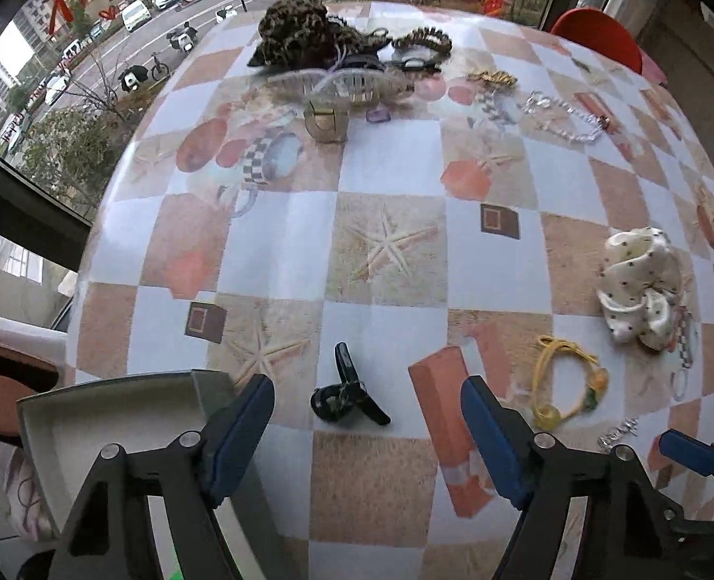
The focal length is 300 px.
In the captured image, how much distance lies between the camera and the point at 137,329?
5.98 inches

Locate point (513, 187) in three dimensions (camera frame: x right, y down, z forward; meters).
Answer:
(0.099, -0.066, 0.166)

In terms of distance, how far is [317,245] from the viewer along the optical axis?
0.162 metres

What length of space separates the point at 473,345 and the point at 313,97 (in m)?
0.176

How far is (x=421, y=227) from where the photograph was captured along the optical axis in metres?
0.161

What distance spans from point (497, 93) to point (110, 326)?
1.117ft

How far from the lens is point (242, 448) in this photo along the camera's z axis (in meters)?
0.079

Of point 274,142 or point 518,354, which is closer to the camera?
point 518,354

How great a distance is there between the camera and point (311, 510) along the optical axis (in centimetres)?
12.5

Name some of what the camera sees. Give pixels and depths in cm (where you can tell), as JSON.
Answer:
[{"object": "gold clip", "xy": [491, 80], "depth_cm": 19.5}, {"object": "small black hair clip", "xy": [345, 395], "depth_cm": 12.5}, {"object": "grey open box", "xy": [113, 420]}, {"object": "leopard scrunchie", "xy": [299, 29]}, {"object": "clear bead chain", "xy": [565, 117]}, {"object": "red chair", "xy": [599, 33]}]

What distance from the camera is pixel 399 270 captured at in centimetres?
15.6

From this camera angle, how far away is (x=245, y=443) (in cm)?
8.1

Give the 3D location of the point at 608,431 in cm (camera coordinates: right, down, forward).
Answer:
(15.4, 8.6, 12.2)

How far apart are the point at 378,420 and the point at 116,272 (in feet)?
0.646

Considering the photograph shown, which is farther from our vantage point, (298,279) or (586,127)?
(586,127)

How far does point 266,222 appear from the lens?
0.167 m

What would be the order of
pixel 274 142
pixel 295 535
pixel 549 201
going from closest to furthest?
pixel 295 535, pixel 549 201, pixel 274 142

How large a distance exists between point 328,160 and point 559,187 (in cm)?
15.7
